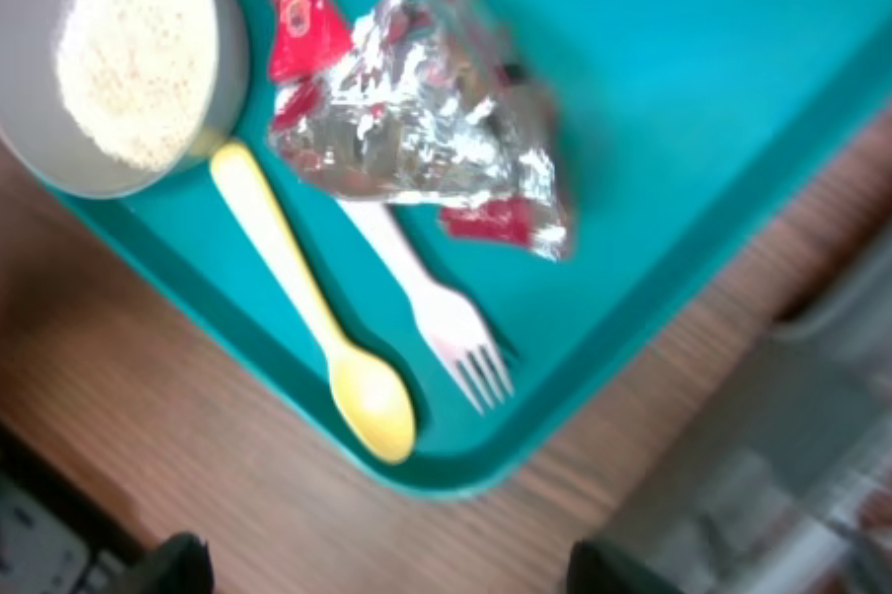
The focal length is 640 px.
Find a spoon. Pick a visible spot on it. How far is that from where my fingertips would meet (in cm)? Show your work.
Where the fingertips would meet: at (385, 569), depth: about 9.5 cm
Spoon: at (368, 387), depth: about 28.7 cm
Ahead = object depth - fingertip depth = 28.7 - 9.5 = 19.2 cm
Right of the fingertips: about -0.8 cm
Down from the fingertips: about -1.1 cm
Straight-line distance = sqrt(ahead^2 + right^2 + down^2) = sqrt(19.2^2 + (-0.8)^2 + (-1.1)^2) = 19.2 cm
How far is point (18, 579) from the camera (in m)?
0.367
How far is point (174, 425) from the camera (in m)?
0.341
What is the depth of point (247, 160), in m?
0.284
